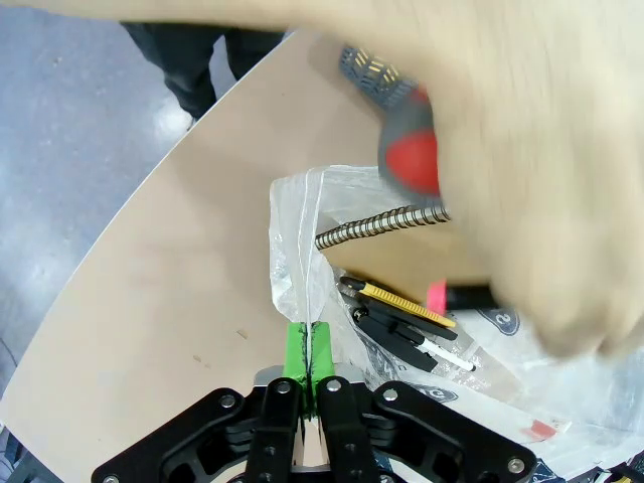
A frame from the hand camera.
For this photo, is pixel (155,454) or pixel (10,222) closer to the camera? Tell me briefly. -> Pixel (155,454) is closer to the camera.
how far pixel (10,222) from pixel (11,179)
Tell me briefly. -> About 183 mm.
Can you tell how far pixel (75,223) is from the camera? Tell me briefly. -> About 1171 mm.
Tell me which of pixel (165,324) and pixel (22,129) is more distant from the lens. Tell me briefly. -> Pixel (22,129) is the farther one.
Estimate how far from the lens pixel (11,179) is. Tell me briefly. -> It's about 1118 mm away.
